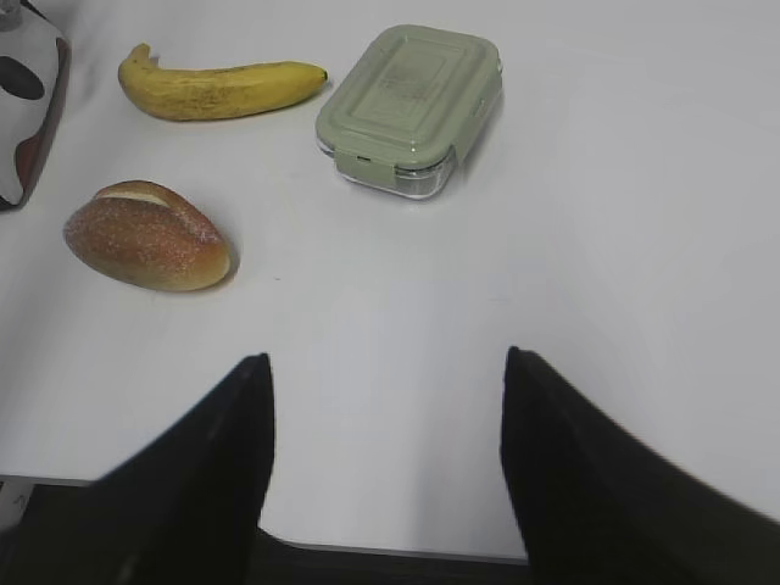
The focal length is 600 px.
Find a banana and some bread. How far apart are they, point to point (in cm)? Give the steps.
Banana: pixel (172, 94), depth ≈ 49.2 cm
Bread: pixel (139, 232), depth ≈ 37.5 cm
Offset across the image ≈ 12.2 cm
Depth offset = 49.2 − 37.5 = 11.7 cm
Total distance = √(offset across the image² + depth offset²) = √(12.2² + 11.7²) = 16.9 cm
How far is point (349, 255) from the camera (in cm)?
42.1
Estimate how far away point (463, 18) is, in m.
0.561
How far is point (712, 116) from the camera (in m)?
0.467
